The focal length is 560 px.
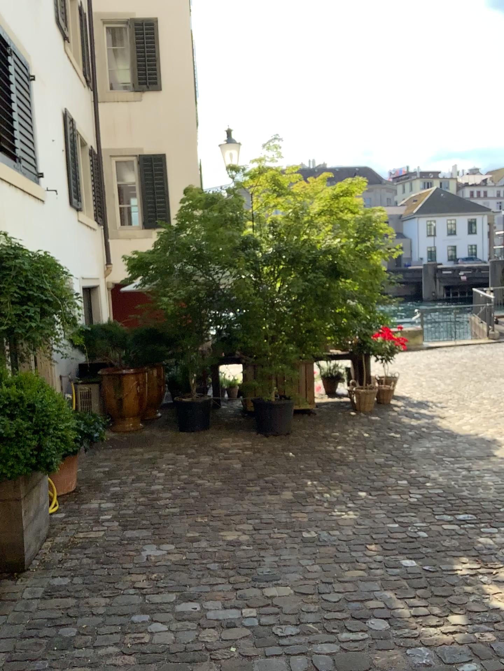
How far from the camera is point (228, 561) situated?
10.6ft

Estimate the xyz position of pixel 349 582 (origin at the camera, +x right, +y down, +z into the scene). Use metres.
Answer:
(0.51, 1.31, 2.96)

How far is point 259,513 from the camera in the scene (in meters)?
3.97

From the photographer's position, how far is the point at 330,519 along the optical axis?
384cm

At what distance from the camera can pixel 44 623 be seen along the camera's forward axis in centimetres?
262

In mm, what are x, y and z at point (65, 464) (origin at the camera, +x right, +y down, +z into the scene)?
(-1470, 1025, 4418)

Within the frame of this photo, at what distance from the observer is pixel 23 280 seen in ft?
13.8

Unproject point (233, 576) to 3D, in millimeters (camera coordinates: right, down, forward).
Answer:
(-105, 1316, 3045)

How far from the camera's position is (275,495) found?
4348mm

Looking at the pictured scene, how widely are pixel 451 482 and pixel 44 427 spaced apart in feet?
10.2

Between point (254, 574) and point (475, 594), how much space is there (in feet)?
3.71

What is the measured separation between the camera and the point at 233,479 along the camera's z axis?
15.6 ft

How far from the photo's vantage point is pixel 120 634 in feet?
8.29

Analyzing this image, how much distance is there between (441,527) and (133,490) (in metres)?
2.35

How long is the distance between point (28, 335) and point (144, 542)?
1.68 m

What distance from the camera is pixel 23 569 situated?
317 centimetres
